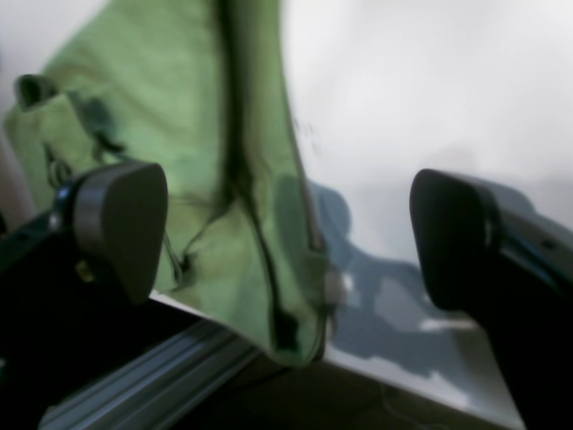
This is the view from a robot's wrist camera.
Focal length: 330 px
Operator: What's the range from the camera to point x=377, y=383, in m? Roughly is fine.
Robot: That's 0.17 m.
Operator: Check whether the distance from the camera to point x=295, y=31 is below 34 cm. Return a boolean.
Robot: True
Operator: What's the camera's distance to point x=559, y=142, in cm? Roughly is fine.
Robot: Estimated at 9 cm.
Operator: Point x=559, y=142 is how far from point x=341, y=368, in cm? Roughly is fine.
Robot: It's about 14 cm.
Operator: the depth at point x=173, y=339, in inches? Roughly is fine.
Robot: That's 16 in.
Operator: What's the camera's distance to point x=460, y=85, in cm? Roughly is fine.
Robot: Close to 11 cm.
